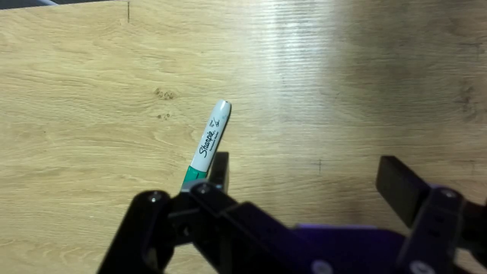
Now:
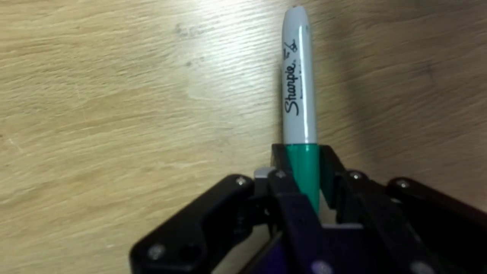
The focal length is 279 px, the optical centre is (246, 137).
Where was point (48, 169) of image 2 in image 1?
[66, 159]
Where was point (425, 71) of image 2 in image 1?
[316, 164]
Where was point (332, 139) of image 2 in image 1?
[239, 192]
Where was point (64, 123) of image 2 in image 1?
[80, 134]
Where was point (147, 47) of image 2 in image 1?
[137, 98]
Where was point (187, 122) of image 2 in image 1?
[150, 154]
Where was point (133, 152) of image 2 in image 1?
[115, 164]
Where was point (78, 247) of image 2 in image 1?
[74, 211]
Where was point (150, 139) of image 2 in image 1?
[126, 158]
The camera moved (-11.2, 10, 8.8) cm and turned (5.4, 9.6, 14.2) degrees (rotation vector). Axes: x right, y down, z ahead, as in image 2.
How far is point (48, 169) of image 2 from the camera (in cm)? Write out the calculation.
Match in image 1: (66, 159)
Lens distortion: small
With the camera's turn undone = (66, 159) rotated by (-5.4, -9.6, -14.2) degrees = (3, 248)
Parallax in y = 248 - 169 = 79 px
Pixels from centre = 248 - 137 = 111 px
Depth = (focal length * move down - pixels from centre * move ahead) / parallax = (279 * 10 - 111 * 8.8) / 79 = (2790 - 976.8) / 79 = 1813.2 / 79 = 23.0 cm
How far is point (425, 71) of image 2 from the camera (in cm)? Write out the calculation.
Match in image 1: (316, 164)
Lens distortion: small
With the camera's turn undone = (316, 164) rotated by (-5.4, -9.6, -14.2) degrees = (276, 177)
Parallax in x = 276 - 425 = -149 px
Pixels from centre = 276 - 246 = 30 px
Depth = (focal length * move right - pixels from centre * move ahead) / parallax = (279 * (-11.2) - 30 * 8.8) / (-149) = (-3124.8 - 264) / (-149) = -3388.8 / (-149) = 22.7 cm
